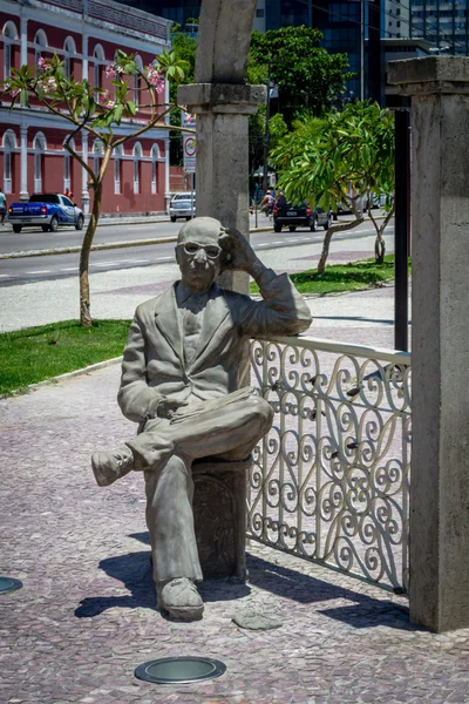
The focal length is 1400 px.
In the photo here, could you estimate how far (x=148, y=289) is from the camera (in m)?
23.0

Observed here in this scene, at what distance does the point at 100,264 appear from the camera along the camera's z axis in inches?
1180

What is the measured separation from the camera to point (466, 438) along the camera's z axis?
214 inches

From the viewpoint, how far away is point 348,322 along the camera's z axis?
1731cm

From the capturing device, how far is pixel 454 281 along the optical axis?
5367mm

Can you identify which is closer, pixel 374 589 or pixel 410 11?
pixel 374 589

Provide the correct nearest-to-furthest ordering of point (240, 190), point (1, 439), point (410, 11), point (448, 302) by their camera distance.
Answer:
1. point (448, 302)
2. point (240, 190)
3. point (1, 439)
4. point (410, 11)

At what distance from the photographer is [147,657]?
5.25 m

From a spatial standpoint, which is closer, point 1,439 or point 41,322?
point 1,439

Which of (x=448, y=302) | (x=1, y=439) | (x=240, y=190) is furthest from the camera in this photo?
(x=1, y=439)

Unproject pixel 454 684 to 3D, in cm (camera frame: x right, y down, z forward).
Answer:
(77, 116, 489)

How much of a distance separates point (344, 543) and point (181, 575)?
150cm

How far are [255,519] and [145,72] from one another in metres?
12.4

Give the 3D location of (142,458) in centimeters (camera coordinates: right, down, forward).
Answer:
(-38, 43, 572)

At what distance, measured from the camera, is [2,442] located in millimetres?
9711

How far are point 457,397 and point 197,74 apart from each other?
243cm

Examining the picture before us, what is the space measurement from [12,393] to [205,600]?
616 centimetres

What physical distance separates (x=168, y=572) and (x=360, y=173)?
17.9 metres

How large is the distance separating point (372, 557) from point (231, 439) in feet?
2.73

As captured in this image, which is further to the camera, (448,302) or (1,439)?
(1,439)

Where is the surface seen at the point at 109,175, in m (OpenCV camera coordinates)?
(-5.29, -7.48, 59.34)

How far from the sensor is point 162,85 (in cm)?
1741

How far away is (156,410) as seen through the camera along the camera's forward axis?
5977 mm
